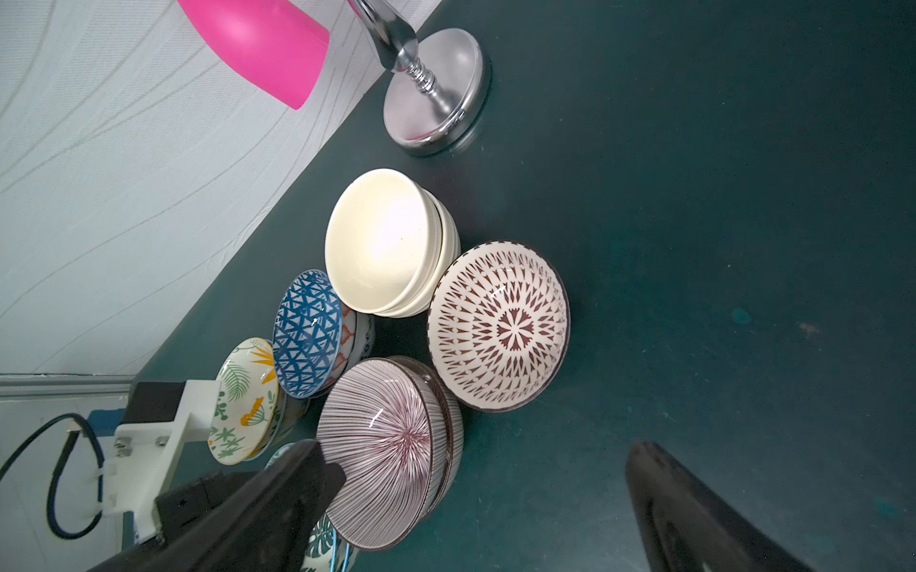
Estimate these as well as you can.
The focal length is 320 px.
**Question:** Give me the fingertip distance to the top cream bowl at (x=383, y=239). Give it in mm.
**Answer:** Roughly 251 mm

